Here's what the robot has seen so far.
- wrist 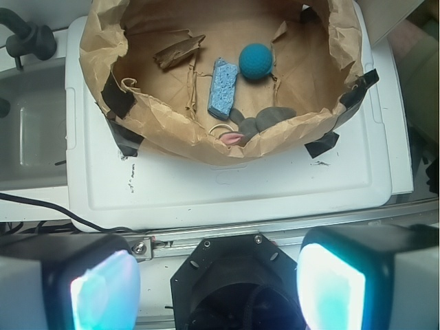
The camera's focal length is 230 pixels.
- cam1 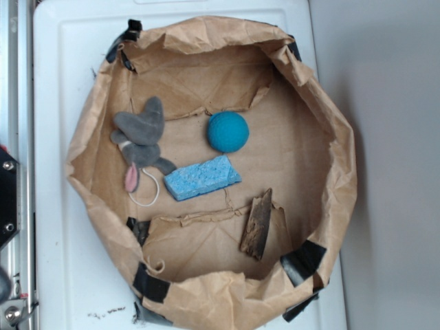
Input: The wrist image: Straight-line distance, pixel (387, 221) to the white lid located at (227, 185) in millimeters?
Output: 205
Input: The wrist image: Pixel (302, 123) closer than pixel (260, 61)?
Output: yes
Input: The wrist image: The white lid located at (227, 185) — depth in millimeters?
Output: 273
